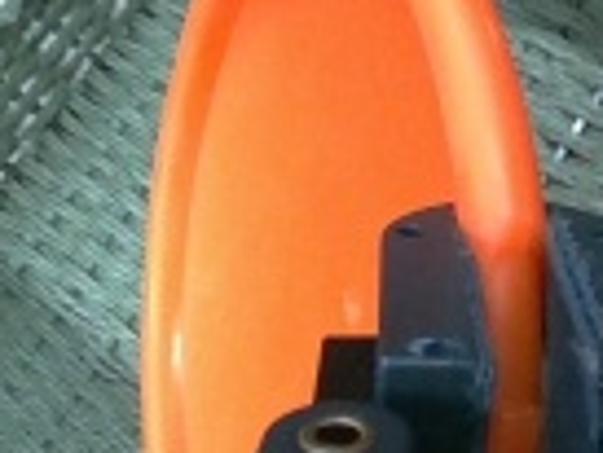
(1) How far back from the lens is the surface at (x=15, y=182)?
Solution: 0.382 m from the camera.
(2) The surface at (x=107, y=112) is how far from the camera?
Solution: The camera is 0.376 m from the surface at (x=107, y=112).
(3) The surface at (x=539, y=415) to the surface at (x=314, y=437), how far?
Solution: Looks like 0.028 m.
